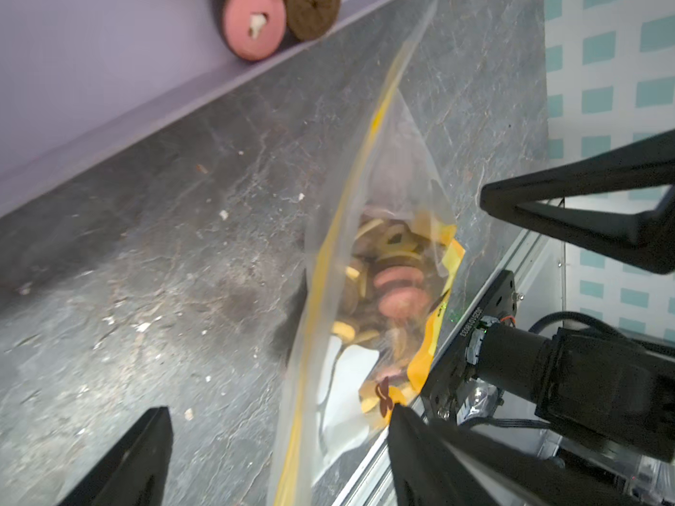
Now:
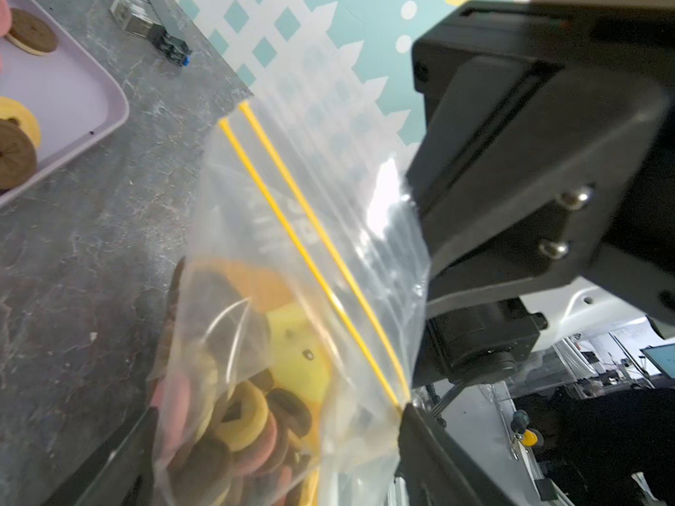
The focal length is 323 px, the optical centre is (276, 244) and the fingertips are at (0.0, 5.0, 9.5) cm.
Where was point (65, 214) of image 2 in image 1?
[321, 76]
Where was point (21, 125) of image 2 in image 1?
out of view
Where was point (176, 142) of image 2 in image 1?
[434, 27]
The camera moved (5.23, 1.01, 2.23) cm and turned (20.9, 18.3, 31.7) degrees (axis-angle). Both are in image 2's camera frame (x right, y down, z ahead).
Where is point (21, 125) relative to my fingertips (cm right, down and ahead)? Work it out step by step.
In image 1: out of view, so can't triangulate
Depth by eye ≈ 17.2 cm
Right of the camera ≈ -13.7 cm
Down from the camera ≈ -6.0 cm
Offset = (right, down, depth) − fingertips = (-13.7, -6.0, 17.2) − (0.0, 5.0, 9.5) = (-13.7, -11.0, 7.7) cm
If I closed now, would that point be between the fingertips? no
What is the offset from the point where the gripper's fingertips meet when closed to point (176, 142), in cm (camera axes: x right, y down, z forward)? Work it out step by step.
In image 1: (434, 27)
Lens distortion: small, but non-square pixels can throw off triangulation
Depth by eye ≈ 29.5 cm
Right of the camera ≈ -9.2 cm
Down from the camera ≈ -8.7 cm
Offset = (right, down, depth) − fingertips = (-9.2, -8.7, 29.5) − (0.0, 5.0, 9.5) = (-9.2, -13.7, 20.0) cm
If I closed now, would that point be between the fingertips? no
